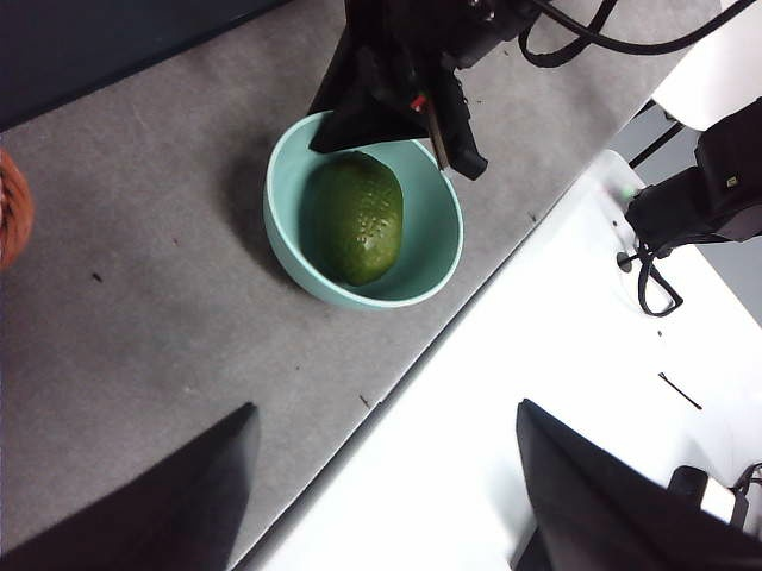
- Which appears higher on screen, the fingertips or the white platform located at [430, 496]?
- The fingertips
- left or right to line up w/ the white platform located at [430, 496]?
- Right
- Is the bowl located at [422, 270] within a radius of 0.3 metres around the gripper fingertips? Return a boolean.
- True
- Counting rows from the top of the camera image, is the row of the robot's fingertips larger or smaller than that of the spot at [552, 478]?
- Smaller
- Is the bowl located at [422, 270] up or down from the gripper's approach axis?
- Down
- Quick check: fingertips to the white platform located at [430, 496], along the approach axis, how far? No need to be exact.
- 16 centimetres
